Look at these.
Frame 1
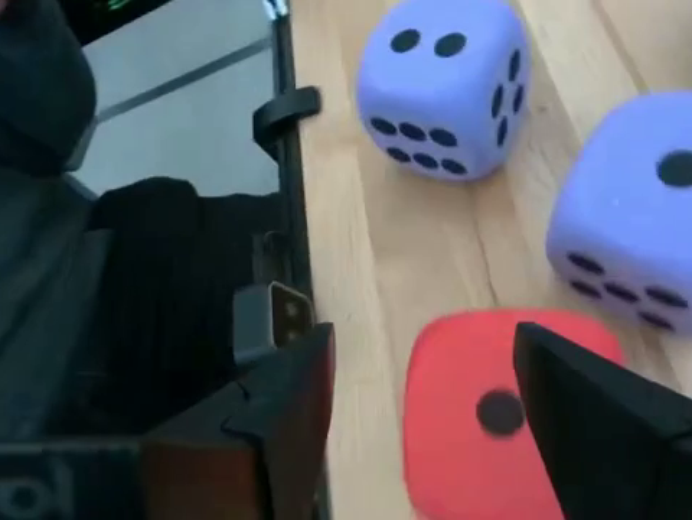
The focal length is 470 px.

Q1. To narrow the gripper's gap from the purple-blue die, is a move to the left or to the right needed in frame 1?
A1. Right.

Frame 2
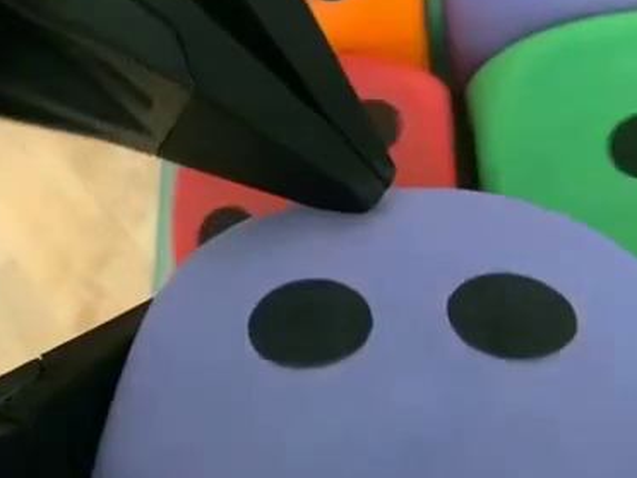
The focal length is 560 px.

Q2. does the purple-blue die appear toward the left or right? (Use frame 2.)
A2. Right.

